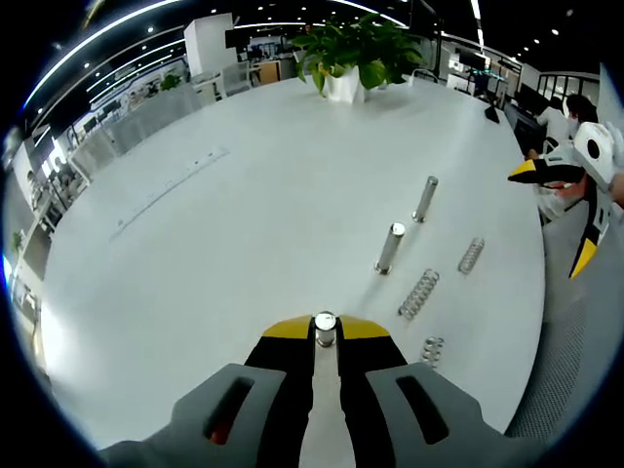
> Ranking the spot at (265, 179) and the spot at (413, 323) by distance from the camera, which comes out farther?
spot at (265, 179)
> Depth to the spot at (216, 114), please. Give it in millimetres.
586
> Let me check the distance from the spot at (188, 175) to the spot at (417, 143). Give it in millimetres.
448
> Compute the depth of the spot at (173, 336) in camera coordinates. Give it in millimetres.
141
